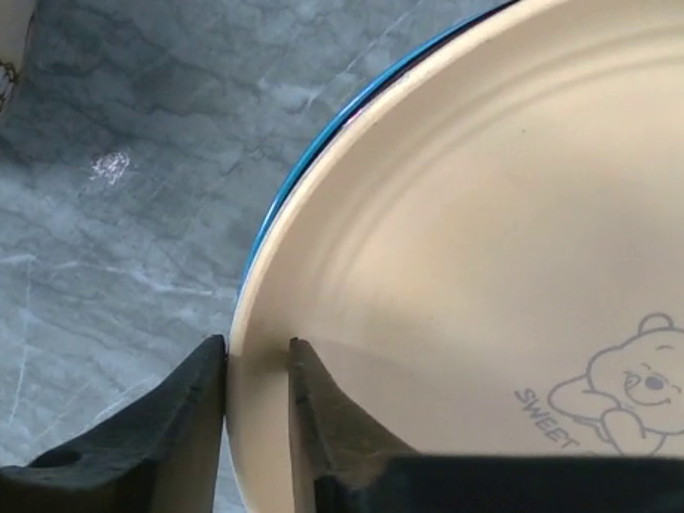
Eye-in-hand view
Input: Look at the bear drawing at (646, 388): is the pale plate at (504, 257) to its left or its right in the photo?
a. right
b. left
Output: b.
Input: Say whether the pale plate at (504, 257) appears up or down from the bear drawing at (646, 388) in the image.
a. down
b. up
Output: b.
